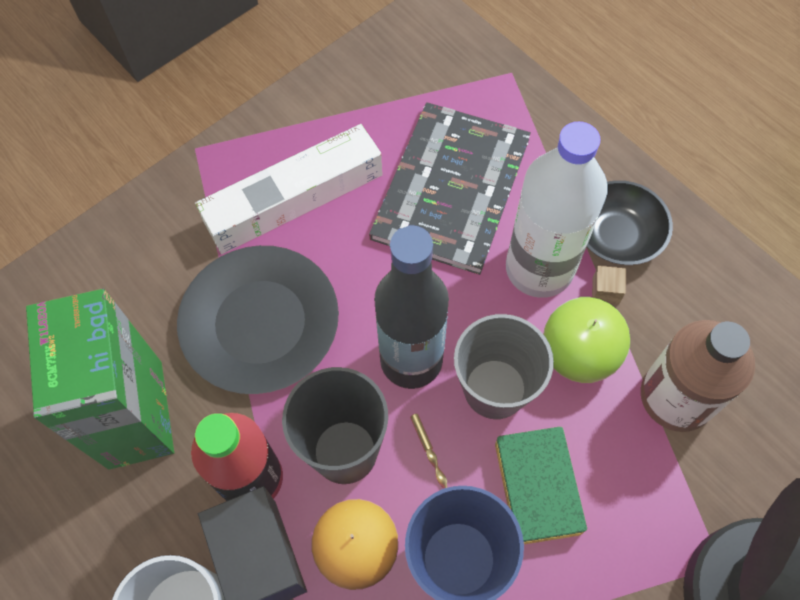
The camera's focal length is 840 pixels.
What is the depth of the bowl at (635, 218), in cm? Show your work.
Actual size ≈ 8.3 cm
Opposite edges: (621, 263), (646, 187)
Size in the image = √((646 - 621)² + (263 - 187)²) = 80 px
Distance from the camera = focal length × actual size / size in the image = 840 × 8.3 / 80 = 87.2 cm
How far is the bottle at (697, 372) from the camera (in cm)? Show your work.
Actual size ≈ 6.6 cm
Opposite edges: (668, 344), (728, 403)
Size in the image = √((728 - 668)² + (403 - 344)²) = 84 px
Distance from the camera = focal length × actual size / size in the image = 840 × 6.6 / 84 = 66.0 cm
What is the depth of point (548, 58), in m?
2.061
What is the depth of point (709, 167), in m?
1.926
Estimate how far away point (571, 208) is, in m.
0.680
